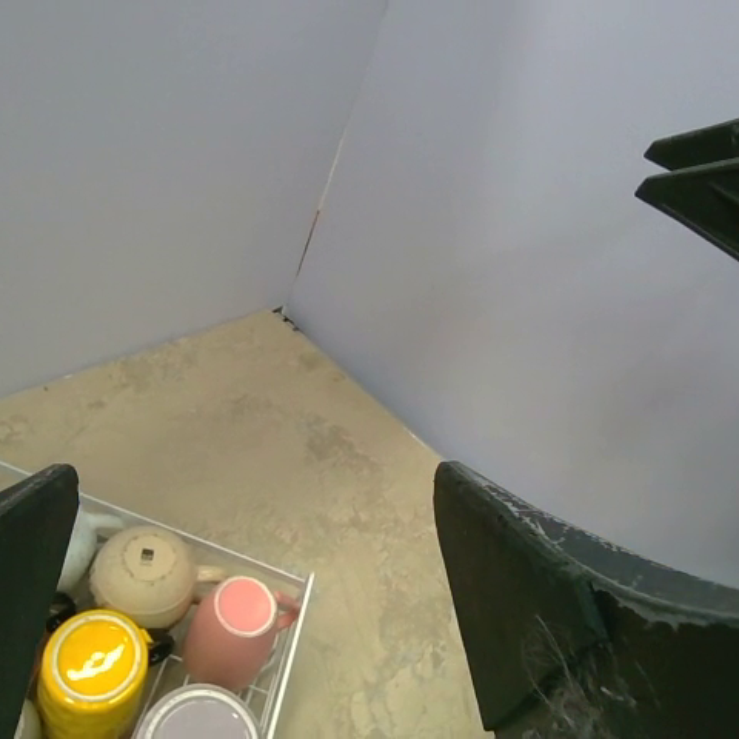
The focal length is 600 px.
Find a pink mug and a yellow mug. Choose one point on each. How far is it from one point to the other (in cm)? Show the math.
Pink mug: at (237, 624), depth ~ 51.4 cm
Yellow mug: at (97, 658), depth ~ 47.9 cm
Difference across the image ~ 11.1 cm
Depth difference = 51.4 - 47.9 = 3.5 cm
Straight-line distance = sqrt(difference across the image**2 + depth difference**2) = sqrt(11.1**2 + 3.5**2) = 11.6 cm
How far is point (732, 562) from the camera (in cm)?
74.4
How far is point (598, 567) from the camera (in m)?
0.082
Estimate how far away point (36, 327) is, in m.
0.783
